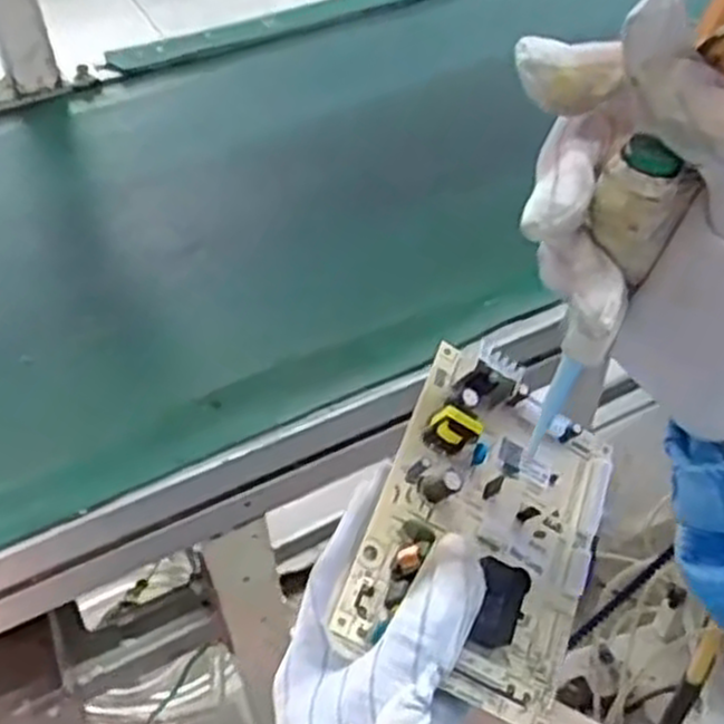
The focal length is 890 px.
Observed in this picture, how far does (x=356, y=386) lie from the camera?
51.7cm

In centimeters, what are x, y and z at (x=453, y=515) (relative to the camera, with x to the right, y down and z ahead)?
(3.9, 6.5, 37.4)

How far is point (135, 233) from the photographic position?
2.157 ft

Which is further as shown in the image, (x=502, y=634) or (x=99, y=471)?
(x=99, y=471)

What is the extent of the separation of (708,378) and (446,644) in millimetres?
127

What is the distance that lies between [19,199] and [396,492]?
453mm

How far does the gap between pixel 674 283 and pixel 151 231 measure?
0.46 meters

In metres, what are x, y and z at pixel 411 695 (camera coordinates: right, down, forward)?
(0.017, 0.111, 0.298)

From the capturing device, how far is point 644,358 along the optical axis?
29.6 cm

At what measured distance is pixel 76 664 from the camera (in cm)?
55.1

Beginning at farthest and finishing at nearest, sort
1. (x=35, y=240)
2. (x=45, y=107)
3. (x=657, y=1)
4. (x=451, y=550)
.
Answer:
(x=45, y=107)
(x=35, y=240)
(x=451, y=550)
(x=657, y=1)

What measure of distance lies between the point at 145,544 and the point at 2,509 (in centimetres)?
7.6

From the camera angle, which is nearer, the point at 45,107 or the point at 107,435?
the point at 107,435

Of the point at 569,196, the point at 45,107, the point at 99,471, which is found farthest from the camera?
the point at 45,107

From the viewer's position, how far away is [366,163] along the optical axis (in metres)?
0.65

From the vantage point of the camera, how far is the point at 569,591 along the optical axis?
379 mm

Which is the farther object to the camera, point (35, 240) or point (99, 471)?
point (35, 240)

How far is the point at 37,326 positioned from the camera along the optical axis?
0.58 meters

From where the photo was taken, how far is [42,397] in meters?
0.54

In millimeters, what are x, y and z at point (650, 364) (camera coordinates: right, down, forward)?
(97, 1, 295)

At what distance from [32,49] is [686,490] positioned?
0.63 m

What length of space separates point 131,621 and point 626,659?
74.6cm

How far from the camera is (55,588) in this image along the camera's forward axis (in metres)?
0.48
